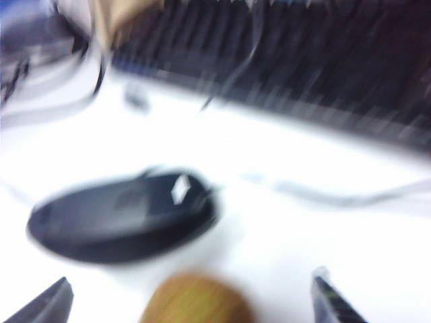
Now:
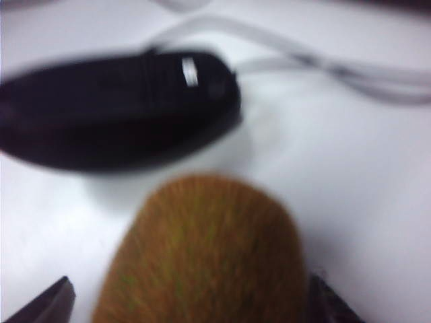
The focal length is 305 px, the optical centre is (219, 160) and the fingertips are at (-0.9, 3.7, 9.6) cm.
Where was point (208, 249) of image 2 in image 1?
out of view
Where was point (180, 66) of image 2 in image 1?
[169, 187]
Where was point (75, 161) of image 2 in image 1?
[101, 258]
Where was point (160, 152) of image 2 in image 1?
[160, 248]
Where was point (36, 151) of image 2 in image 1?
[74, 253]
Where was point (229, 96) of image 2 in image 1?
[207, 207]
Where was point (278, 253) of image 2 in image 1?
out of view
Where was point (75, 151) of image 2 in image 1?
[101, 252]
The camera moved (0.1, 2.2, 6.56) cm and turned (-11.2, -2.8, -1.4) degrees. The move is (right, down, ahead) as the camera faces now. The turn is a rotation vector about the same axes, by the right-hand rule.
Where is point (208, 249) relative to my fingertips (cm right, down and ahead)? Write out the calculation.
In image 1: out of view, so can't triangulate
Depth ~ 7.0 cm
Right of the camera = (x - centre x) * depth / focal length = (208 - 219) * 7.0 / 305 = -0.3 cm
Down from the camera = (y - centre y) * depth / focal length = (249 - 160) * 7.0 / 305 = 2.0 cm
Offset = (right, down, depth) - fingertips = (-0.3, 2.0, 7.0) - (-0.9, 3.7, 9.6) = (0.6, -1.7, -2.6) cm
Would closing now pinch that exact spot? no
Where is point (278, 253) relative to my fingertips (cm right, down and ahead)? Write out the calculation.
In image 1: out of view, so can't triangulate
Depth ~ 7.8 cm
Right of the camera = (x - centre x) * depth / focal length = (278 - 219) * 7.8 / 305 = 1.5 cm
Down from the camera = (y - centre y) * depth / focal length = (253 - 160) * 7.8 / 305 = 2.4 cm
Offset = (right, down, depth) - fingertips = (1.5, 2.4, 7.8) - (-0.9, 3.7, 9.6) = (2.4, -1.3, -1.8) cm
Would closing now pinch that exact spot? no
